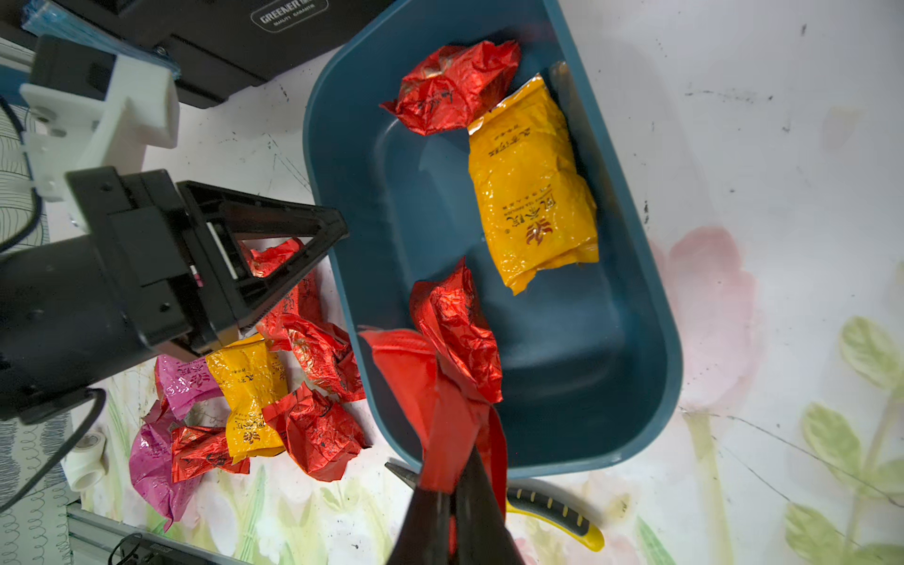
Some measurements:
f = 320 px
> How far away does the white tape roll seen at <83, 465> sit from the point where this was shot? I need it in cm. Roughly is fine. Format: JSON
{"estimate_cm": 46}
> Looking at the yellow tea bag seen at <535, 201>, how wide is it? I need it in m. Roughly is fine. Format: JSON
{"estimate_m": 0.05}
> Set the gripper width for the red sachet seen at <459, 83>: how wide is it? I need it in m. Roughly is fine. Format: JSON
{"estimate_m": 0.05}
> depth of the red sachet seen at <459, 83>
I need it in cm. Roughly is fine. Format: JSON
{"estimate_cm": 18}
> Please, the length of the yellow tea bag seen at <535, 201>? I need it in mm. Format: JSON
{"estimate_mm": 94}
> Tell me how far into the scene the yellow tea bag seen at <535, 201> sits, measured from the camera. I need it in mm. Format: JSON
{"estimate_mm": 172}
